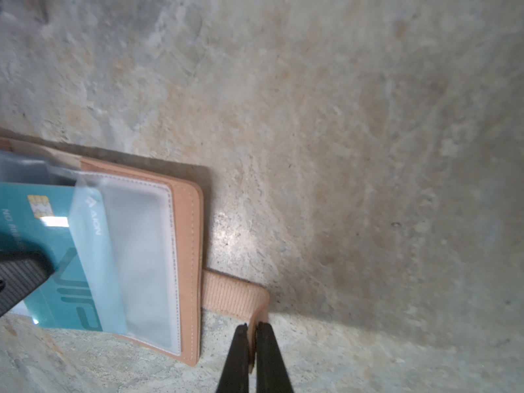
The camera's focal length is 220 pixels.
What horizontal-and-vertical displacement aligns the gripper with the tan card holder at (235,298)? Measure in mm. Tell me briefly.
8 mm left and 4 mm up.
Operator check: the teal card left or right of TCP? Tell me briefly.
My answer: left.
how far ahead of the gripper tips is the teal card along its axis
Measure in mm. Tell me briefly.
35 mm along the approach axis.
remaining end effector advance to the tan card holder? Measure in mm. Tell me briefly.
It's 17 mm.
